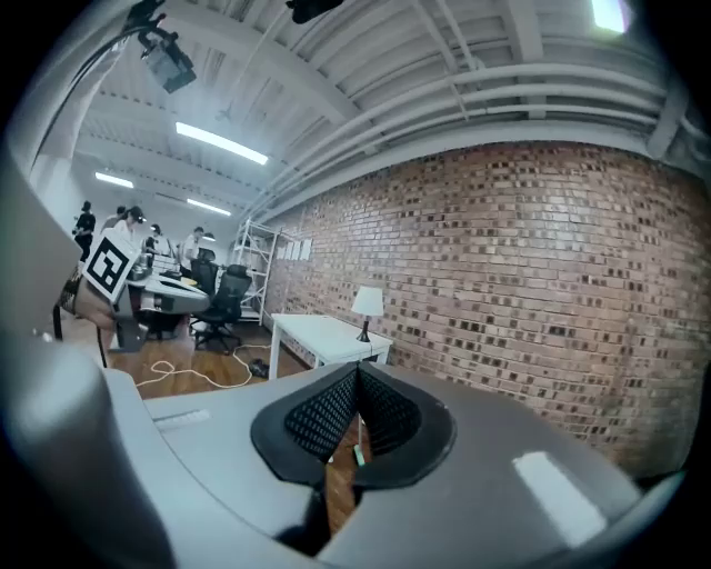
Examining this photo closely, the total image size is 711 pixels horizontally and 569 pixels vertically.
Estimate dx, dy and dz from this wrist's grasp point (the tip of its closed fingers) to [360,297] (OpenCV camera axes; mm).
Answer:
(25, 65, 973)

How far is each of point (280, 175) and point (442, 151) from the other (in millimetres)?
2231

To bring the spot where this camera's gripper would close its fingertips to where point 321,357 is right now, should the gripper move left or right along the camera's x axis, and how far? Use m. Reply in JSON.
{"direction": "left", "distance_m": 0.179}

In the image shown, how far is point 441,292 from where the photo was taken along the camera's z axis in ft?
3.430

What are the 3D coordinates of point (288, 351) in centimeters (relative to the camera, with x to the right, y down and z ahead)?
(-97.3, 101.9, 213.5)

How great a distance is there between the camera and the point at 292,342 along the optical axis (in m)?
2.106

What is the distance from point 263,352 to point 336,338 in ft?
5.106

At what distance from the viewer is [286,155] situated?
88.72 inches

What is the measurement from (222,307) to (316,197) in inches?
81.80

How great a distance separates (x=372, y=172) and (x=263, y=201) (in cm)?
273.3

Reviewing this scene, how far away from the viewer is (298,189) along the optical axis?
9.141 ft

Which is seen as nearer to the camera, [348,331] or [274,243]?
[348,331]

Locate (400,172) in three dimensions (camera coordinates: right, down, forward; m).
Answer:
(0.410, -1.022, 1.422)

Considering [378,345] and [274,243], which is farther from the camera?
[274,243]

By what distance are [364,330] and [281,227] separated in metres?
2.867

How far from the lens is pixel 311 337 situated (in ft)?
3.191

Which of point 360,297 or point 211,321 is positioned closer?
point 360,297

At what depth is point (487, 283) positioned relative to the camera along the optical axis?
2.838 feet

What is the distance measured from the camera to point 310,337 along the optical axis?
3.185 feet

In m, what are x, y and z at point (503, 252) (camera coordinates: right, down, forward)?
(0.885, -0.159, 0.817)

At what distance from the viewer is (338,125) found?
138.2 centimetres

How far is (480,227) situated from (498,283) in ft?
1.262

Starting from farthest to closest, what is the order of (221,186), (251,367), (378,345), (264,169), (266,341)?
(221,186) → (264,169) → (266,341) → (251,367) → (378,345)

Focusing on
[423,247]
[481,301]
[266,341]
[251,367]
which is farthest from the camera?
[266,341]

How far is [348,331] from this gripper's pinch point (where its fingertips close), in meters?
1.196

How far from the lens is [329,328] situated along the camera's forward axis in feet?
4.106

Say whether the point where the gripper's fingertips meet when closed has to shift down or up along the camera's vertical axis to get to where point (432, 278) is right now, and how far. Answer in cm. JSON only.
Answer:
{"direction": "up", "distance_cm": 5.8}
